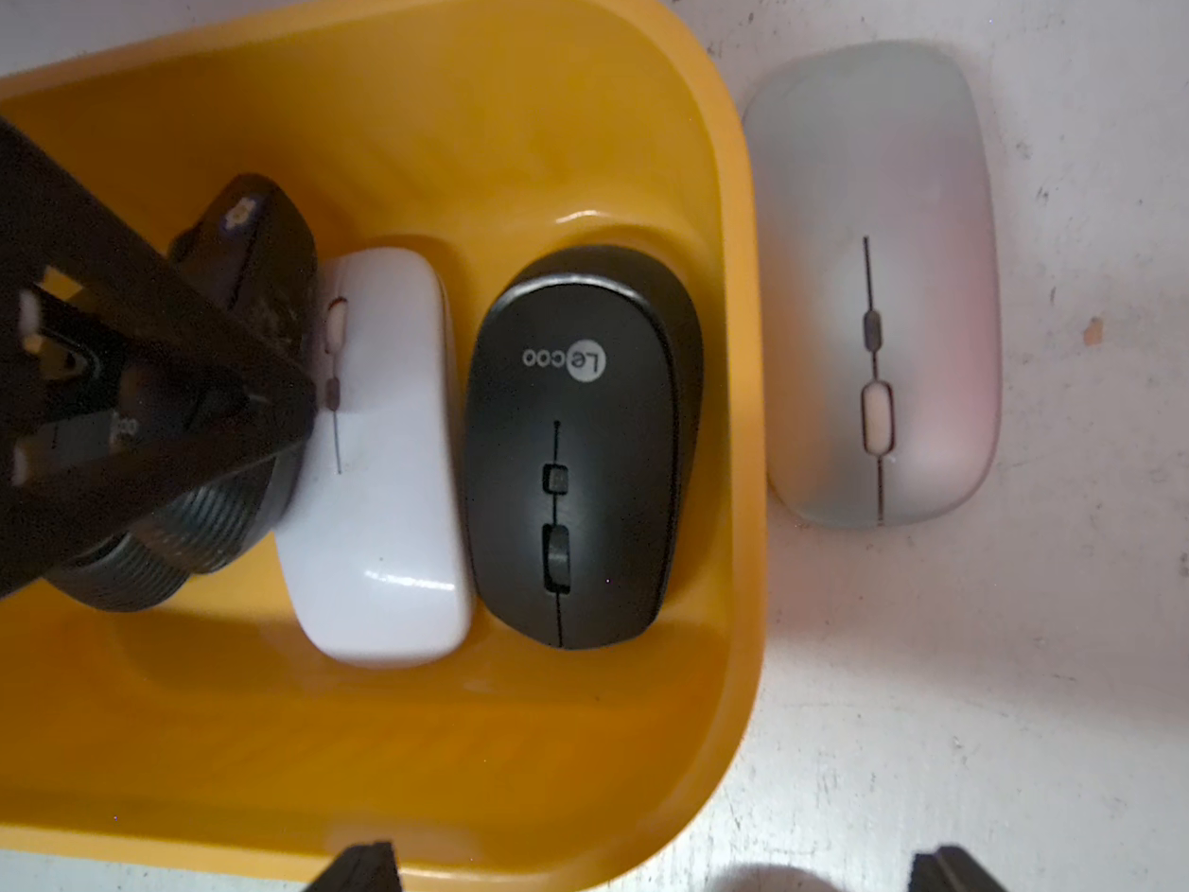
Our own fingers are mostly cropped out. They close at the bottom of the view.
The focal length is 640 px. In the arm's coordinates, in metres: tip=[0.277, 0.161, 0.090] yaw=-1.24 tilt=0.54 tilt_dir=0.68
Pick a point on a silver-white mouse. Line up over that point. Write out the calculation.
Silver-white mouse: pixel (863, 124)
Where the gripper would land: (697, 820)
Error right in the picture ≈ 0.034 m
Error up in the picture ≈ 0.145 m
Picture right, in the arm's axes = (cos(yaw), sin(yaw)) = (cos(-1.24), sin(-1.24)) = (0.325, -0.946)
Picture up, in the arm's axes = (-sin(yaw), cos(yaw)) = (0.946, 0.325)
Move = error right × picture right + error up × picture up = 0.034 × (0.325, -0.946) + 0.145 × (0.946, 0.325) = (0.148, 0.015) m
Goal = tip + move = (0.277, 0.161) + (0.148, 0.015) = (0.425, 0.176) m
Distance to move = √(0.148² + 0.015²) = 0.149 m
Lined up before moving (within 0.02 m)? 0.149 ≥ 0.02, so no
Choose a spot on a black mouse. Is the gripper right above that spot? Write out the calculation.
Black mouse: pixel (585, 364)
Where the gripper would land: (697, 820)
Error right in the picture ≈ -0.032 m
Error up in the picture ≈ 0.089 m
Picture right, in the arm's axes = (cos(yaw), sin(yaw)) = (cos(-1.24), sin(-1.24)) = (0.325, -0.946)
Picture up, in the arm's axes = (-sin(yaw), cos(yaw)) = (0.946, 0.325)
Move = error right × picture right + error up × picture up = -0.032 × (0.325, -0.946) + 0.089 × (0.946, 0.325) = (0.074, 0.059) m
Goal = tip + move = (0.277, 0.161) + (0.074, 0.059) = (0.351, 0.220) m
Distance to move = √(0.074² + 0.059²) = 0.095 m
Lined up (within 0.02 m)? 0.095 ≥ 0.02, so no
